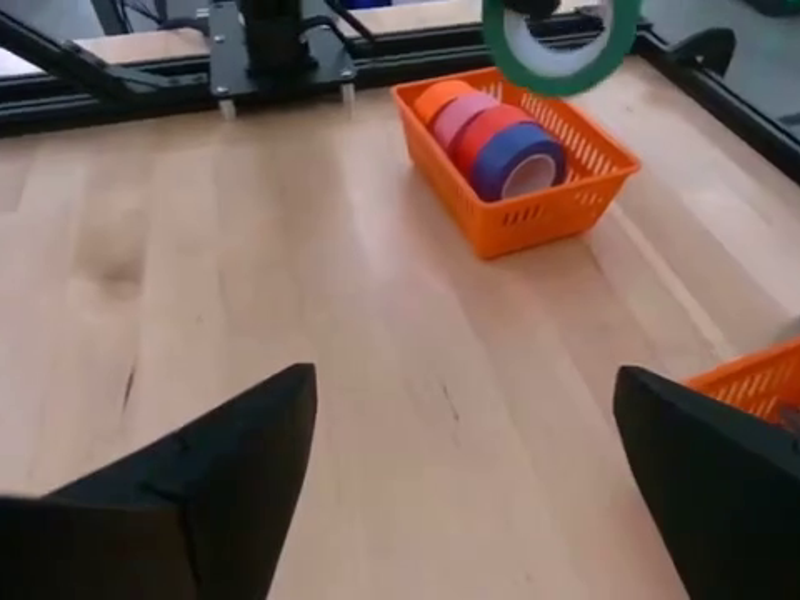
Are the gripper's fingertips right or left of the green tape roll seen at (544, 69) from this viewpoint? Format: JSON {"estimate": "left"}
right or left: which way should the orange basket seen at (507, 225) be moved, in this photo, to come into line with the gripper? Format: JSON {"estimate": "left"}
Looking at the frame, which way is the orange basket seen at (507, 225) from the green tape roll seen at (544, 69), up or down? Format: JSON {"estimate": "down"}
